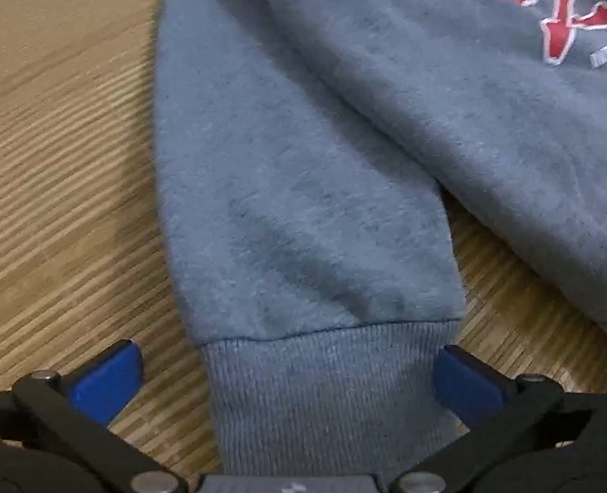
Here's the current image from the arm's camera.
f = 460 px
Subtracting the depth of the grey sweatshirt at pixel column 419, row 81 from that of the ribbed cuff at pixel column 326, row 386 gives -54 mm.
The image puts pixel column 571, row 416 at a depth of 77 mm.
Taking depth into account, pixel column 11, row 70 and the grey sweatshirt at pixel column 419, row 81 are 217 mm apart.
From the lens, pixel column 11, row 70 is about 207 mm away.
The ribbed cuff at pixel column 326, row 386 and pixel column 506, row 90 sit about 164 mm from each other.
